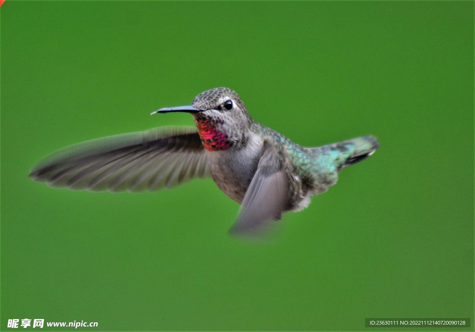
I'm wondering how far the surface at (82, 166) is from the hummingbird @ (214, 156). Answer in a sentence. My estimate is 0.04 meters.
Assess if the surface at (343, 146) is at a larger distance from the camera than the hummingbird. yes
Say how much deeper the surface at (139, 215) sits than the surface at (82, 166). Answer in a sentence. The surface at (139, 215) is 0.09 meters farther back.
How far is the surface at (343, 146) away from the surface at (139, 215)? Tell me briefly. Approximately 0.10 meters.
Checking: how far is the surface at (178, 209) from my camera right now? Tell me briefly. 0.31 meters or so.
